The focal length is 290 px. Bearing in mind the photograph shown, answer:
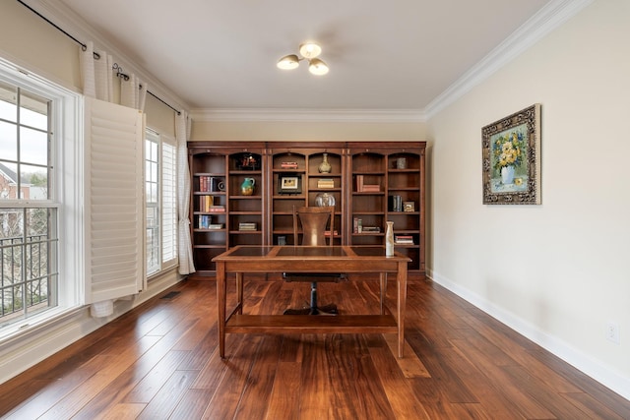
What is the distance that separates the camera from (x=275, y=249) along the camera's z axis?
8.48 ft

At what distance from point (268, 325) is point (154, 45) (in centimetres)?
277

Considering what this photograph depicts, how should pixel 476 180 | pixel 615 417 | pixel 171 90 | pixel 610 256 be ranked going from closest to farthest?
1. pixel 615 417
2. pixel 610 256
3. pixel 476 180
4. pixel 171 90

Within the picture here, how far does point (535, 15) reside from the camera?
7.47 ft

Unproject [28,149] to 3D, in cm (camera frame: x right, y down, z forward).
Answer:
(-214, -45, 216)

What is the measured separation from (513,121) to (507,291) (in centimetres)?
157

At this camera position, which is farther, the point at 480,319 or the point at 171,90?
the point at 171,90

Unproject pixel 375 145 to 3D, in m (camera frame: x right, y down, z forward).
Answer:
(0.92, -0.99, 4.42)

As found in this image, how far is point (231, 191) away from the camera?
4660 mm

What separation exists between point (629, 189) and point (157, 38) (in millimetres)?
3710

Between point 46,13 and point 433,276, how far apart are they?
16.5 ft

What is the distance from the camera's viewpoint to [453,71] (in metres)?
3.29

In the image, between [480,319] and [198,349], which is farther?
[480,319]

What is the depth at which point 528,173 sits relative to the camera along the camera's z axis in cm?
246

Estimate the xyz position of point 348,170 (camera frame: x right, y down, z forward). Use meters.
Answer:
(0.52, -0.60, 4.43)

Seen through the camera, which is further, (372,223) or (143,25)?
(372,223)

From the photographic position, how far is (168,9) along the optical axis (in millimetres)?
2240

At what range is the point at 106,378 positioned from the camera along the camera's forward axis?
1.86 metres

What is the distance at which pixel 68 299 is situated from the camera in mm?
2418

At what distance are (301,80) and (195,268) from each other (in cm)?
320

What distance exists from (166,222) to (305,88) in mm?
2615

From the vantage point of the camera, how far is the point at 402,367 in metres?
1.99

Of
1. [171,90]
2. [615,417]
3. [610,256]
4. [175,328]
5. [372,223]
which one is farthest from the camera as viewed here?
[372,223]
